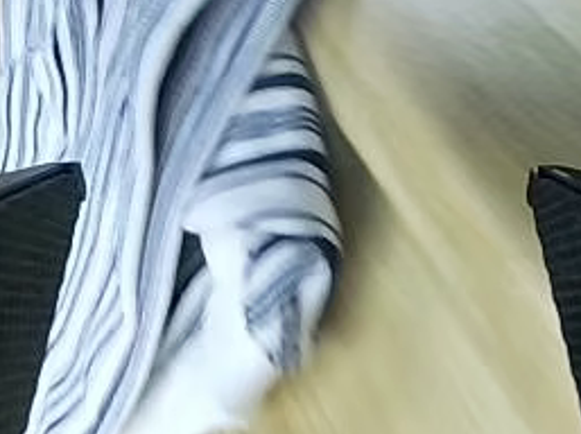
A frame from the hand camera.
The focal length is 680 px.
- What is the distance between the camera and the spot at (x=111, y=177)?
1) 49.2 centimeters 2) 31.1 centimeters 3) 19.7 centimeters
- 3
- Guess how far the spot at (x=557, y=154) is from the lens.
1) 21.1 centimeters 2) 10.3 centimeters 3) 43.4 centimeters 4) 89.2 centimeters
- 2
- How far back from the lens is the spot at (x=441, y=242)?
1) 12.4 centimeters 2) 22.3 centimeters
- 1
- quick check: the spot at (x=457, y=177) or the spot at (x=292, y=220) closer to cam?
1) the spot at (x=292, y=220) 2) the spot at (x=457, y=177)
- 2
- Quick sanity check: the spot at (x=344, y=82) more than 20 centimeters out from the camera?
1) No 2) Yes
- 1
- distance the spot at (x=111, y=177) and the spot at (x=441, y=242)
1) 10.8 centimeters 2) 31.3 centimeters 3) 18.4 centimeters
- 1
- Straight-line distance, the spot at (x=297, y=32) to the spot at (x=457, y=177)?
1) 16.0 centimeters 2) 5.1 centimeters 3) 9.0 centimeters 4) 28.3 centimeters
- 2
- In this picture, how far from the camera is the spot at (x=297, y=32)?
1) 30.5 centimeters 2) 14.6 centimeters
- 2
